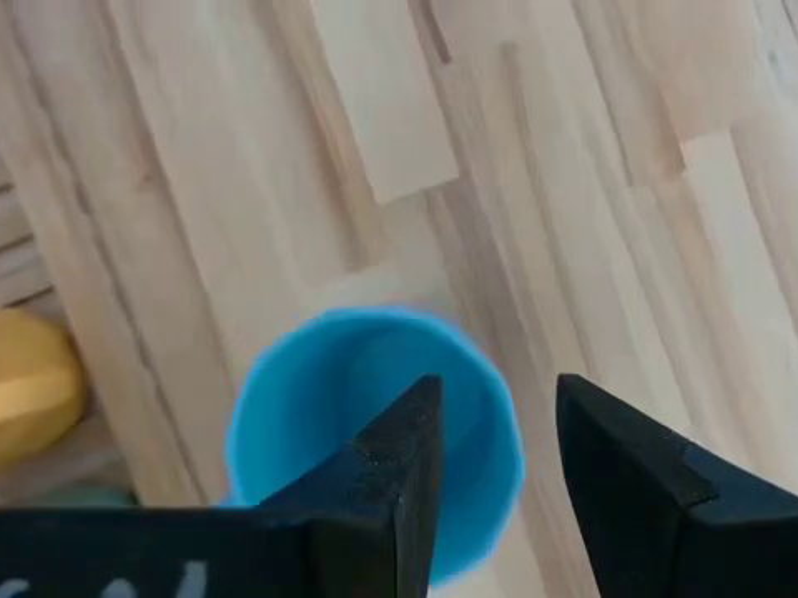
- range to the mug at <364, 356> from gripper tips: 6.0 in.
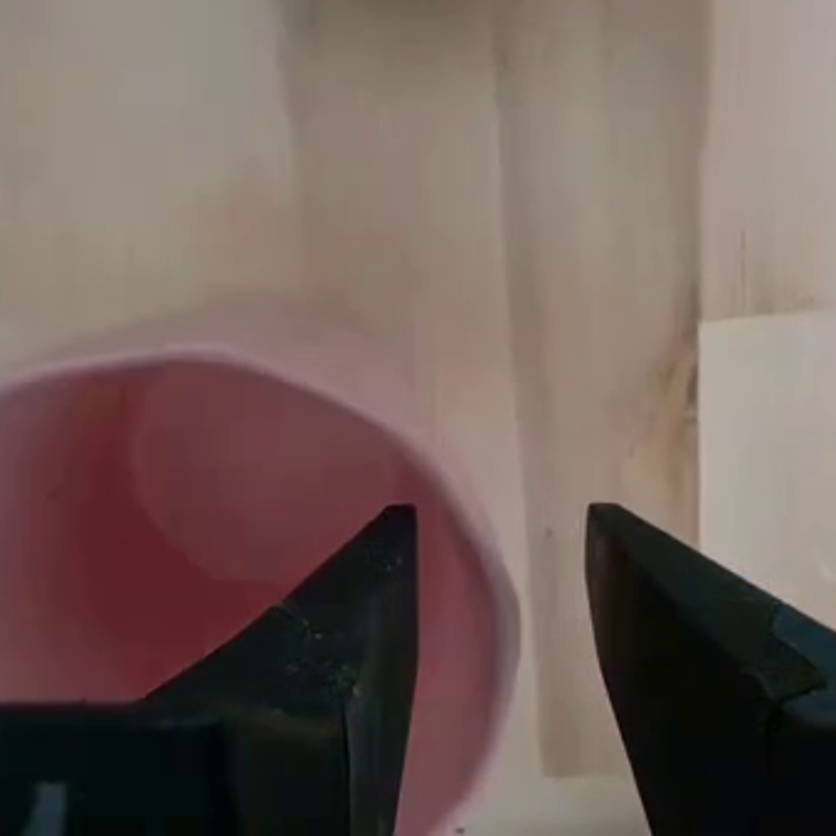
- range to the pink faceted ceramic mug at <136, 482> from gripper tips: 4.6 in.
